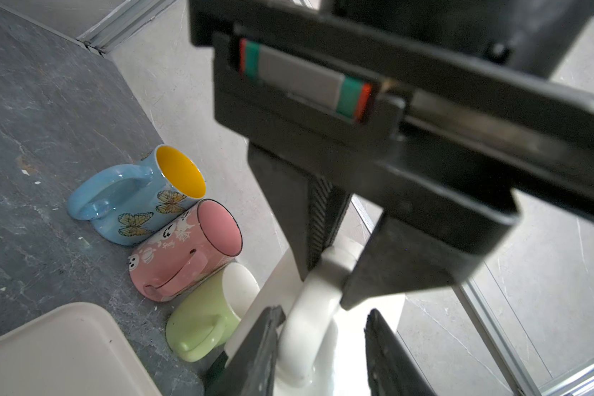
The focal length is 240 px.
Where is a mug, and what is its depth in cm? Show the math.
Position in the image: (132, 197)
Edge pixels: (115, 165), (160, 228)
Size in the image = sqrt((160 - 115)**2 + (228 - 165)**2) = 77 px
Real size ~ 9.3 cm
Distance from the camera = focal length * real size / size in the image = 240 * 9.3 / 77 = 29.0 cm
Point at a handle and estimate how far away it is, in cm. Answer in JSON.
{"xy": [87, 207], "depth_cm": 26.3}
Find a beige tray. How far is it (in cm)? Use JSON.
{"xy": [68, 353], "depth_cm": 21.5}
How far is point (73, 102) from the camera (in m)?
0.366
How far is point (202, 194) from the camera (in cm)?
33.8
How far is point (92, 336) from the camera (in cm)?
23.6
